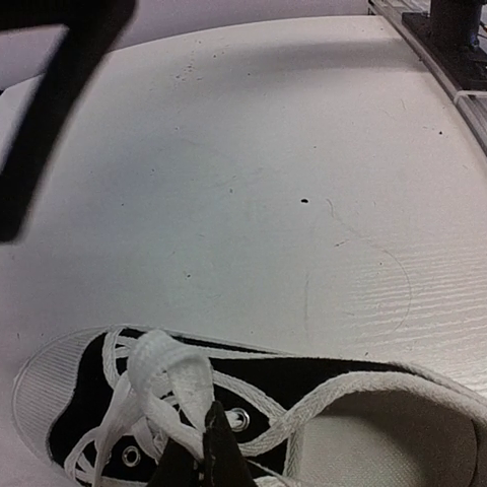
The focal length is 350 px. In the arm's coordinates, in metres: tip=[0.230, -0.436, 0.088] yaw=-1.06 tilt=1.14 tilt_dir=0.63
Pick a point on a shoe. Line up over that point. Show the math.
Shoe: at (107, 396)
Spot straight below the gripper: (246, 436)
Error right in the picture: about -0.058 m
Error up in the picture: about 0.014 m
Picture right, in the arm's axes = (cos(yaw), sin(yaw)) = (cos(-1.06), sin(-1.06)) = (0.489, -0.872)
Picture up, in the arm's axes = (-sin(yaw), cos(yaw)) = (0.872, 0.489)
Move = error right * picture right + error up * picture up = -0.058 * (0.489, -0.872) + 0.014 * (0.872, 0.489) = (-0.016, 0.057) m
Target = tip + move = (0.230, -0.436) + (-0.016, 0.057) = (0.214, -0.379) m
Length of the move = sqrt((-0.016)^2 + 0.057^2) = 0.059 m
Lined up before the move (within 0.02 m)? 0.059 >= 0.02, so no
